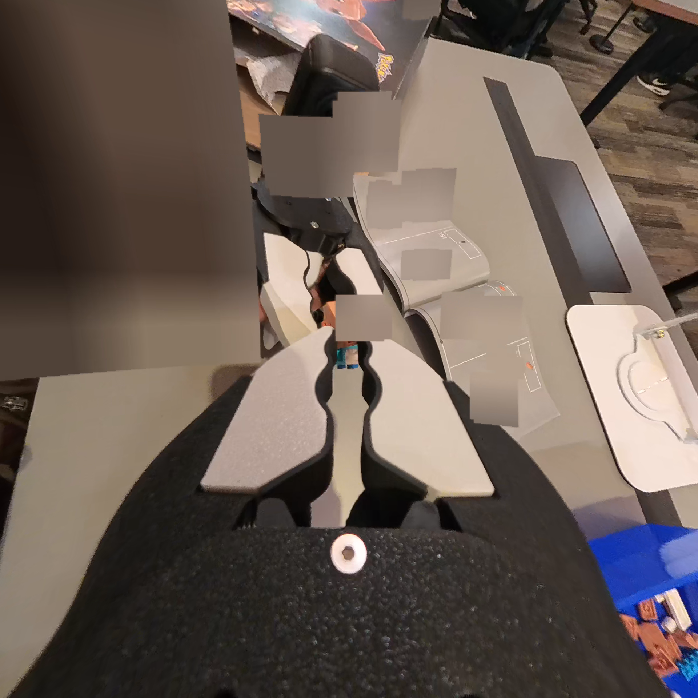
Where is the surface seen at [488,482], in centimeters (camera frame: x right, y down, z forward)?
(3.1, 3.0, 6.6)

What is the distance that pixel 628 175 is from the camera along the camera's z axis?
2.089 metres

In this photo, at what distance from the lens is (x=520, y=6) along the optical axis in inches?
57.11

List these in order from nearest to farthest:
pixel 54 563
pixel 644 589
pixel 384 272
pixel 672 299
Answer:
pixel 644 589 < pixel 54 563 < pixel 384 272 < pixel 672 299

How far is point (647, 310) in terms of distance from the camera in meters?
0.415

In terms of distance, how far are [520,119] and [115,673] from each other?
28.71 inches

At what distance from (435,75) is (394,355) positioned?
62.7 cm

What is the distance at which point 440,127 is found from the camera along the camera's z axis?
0.457 m

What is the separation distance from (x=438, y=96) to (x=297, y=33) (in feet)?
0.858

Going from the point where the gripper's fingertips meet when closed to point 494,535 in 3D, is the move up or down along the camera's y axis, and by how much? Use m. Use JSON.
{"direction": "down", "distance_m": 0.044}

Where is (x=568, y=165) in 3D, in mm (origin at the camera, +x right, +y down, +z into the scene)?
(371, -310, 496)

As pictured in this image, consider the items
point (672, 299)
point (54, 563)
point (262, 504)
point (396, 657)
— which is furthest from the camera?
point (672, 299)

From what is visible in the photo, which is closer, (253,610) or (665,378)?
(253,610)

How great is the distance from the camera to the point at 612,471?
12.74 inches

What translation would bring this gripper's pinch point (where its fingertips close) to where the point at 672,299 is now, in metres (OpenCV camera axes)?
(1.907, -0.282, 1.581)

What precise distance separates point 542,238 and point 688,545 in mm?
370

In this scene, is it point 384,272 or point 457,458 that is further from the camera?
point 384,272

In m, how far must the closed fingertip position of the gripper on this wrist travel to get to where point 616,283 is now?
0.487

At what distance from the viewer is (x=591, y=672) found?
39 mm

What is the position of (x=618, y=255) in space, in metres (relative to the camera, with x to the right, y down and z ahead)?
(0.412, -0.144, 0.448)

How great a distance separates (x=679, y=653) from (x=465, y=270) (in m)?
0.411

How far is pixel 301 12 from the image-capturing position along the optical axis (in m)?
0.347

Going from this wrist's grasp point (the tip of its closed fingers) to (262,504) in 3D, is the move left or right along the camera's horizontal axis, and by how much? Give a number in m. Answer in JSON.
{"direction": "left", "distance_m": 0.017}

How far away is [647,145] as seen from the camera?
7.502 ft

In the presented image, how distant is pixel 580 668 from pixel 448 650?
0.69 inches

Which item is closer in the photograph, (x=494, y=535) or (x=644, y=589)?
(x=494, y=535)

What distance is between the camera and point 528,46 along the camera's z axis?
1689 millimetres
